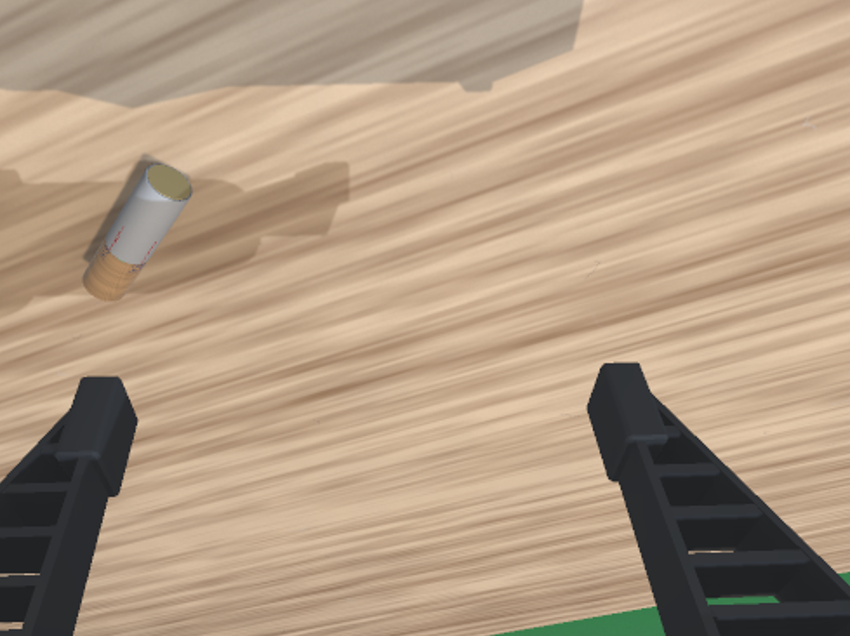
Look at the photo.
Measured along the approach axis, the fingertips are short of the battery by 8.0 centimetres.
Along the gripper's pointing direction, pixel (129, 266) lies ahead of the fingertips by 8.1 centimetres.
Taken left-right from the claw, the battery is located 6.5 centimetres to the left.
